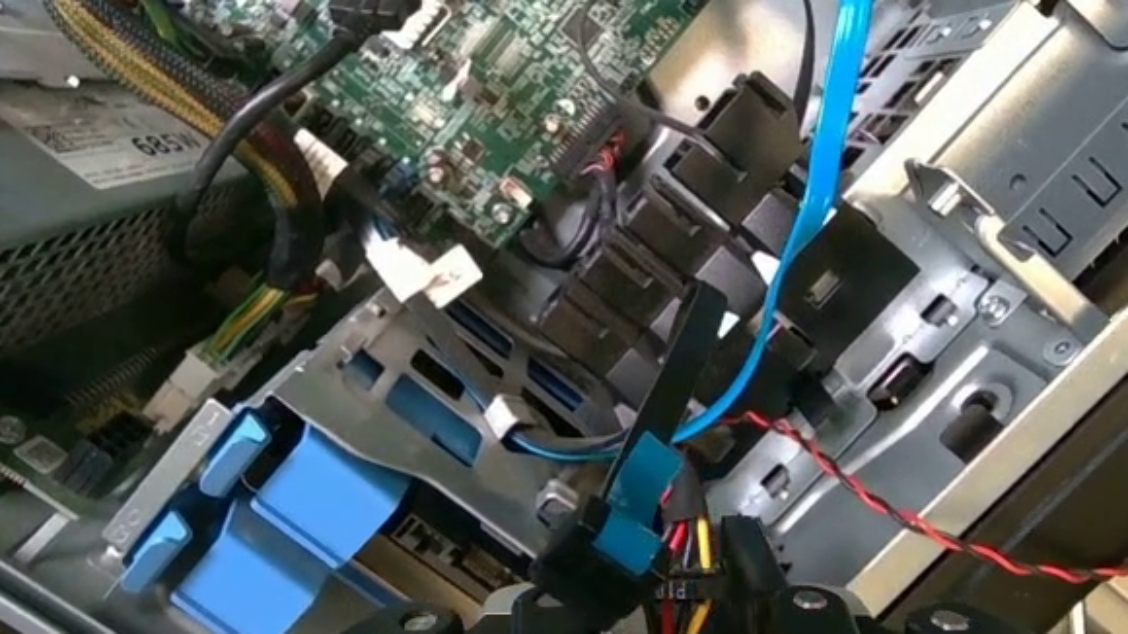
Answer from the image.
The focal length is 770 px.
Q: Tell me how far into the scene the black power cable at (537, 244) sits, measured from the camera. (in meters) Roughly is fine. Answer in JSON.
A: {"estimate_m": 0.30}
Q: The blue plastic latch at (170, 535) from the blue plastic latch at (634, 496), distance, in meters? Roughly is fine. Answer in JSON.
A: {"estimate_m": 0.13}
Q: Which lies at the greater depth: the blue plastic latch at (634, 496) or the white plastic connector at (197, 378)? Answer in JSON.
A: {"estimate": "white plastic connector"}
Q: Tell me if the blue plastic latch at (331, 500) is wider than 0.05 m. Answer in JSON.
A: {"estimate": false}
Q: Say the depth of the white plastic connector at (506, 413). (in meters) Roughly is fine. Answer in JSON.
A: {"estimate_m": 0.23}
